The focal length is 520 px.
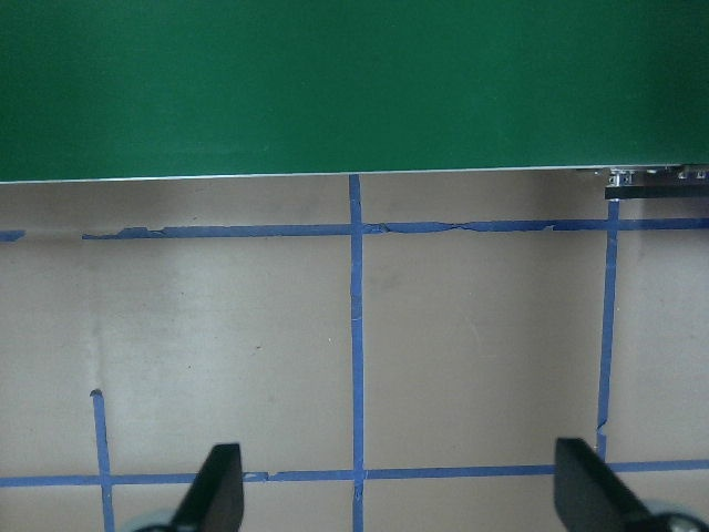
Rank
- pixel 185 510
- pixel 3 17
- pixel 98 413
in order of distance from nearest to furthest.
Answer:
pixel 185 510, pixel 3 17, pixel 98 413

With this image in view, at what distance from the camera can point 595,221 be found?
479 millimetres

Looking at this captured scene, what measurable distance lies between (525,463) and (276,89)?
16.52 inches

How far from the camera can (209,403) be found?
0.50 m

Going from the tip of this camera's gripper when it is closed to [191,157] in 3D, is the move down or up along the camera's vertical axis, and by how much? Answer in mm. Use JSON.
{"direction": "up", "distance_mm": 139}

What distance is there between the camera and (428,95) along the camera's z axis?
1.267 feet

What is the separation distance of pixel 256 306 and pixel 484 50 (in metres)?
0.29

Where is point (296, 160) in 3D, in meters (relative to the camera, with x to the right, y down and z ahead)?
(-0.046, -0.080, 0.389)

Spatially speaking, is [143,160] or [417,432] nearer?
[143,160]

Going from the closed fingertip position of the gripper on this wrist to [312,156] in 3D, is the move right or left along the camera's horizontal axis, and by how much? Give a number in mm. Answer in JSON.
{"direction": "left", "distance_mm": 45}

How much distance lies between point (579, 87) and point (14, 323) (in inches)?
21.03

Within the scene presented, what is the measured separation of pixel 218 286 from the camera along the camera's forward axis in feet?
1.58

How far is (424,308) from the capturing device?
1.601 feet

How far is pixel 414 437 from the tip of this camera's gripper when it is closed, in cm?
36.6

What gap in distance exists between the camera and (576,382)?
50.1 centimetres

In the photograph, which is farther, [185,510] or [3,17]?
[3,17]

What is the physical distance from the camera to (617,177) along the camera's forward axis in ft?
1.41

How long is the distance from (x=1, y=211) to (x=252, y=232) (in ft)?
0.75

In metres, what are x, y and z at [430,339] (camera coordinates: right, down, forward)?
(0.070, 0.070, 0.492)

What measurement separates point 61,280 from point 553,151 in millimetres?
445

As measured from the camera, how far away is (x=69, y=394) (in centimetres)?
49.4

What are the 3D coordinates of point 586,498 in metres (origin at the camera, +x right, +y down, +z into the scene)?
(0.056, 0.056, 0.124)

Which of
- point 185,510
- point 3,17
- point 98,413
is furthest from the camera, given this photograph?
point 98,413

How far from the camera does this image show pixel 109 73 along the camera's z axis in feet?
1.24

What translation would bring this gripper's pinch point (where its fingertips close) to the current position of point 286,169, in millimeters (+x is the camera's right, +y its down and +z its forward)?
(-65, -131, 230)

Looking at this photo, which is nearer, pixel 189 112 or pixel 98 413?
pixel 189 112

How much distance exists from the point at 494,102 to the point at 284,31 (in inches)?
6.49
